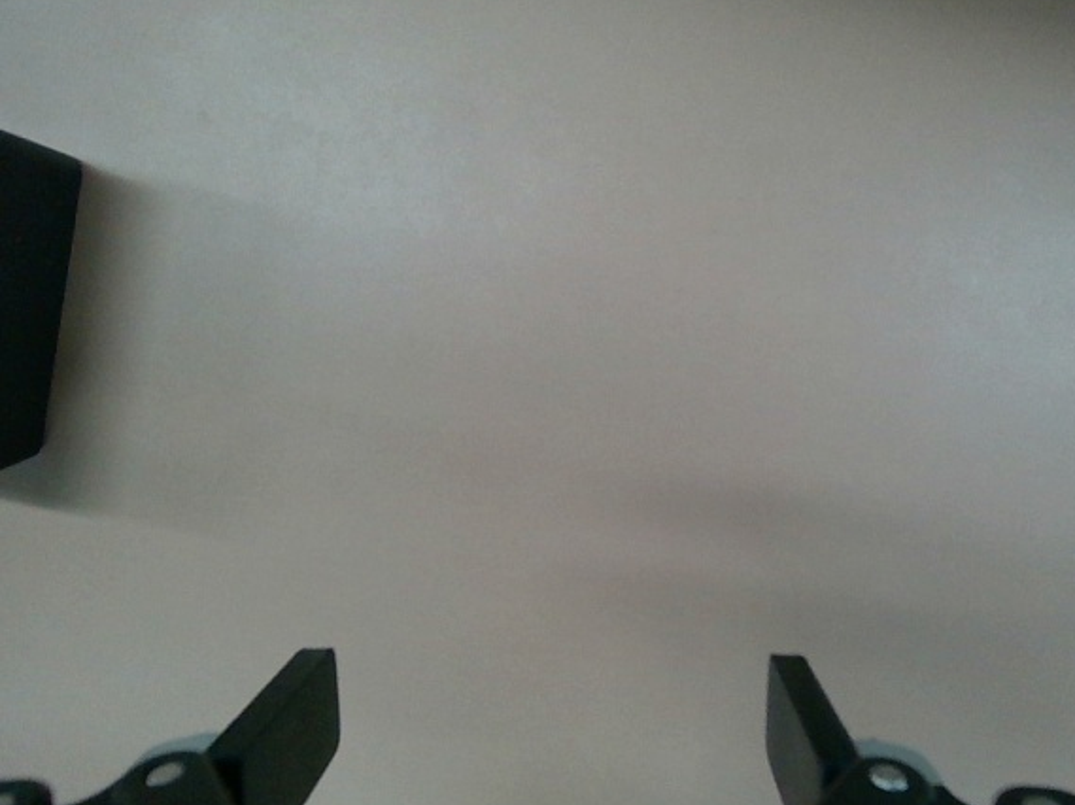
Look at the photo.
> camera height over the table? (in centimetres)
53.6 cm
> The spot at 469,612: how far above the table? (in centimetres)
0.0 cm
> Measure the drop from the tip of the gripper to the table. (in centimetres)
38.1 cm
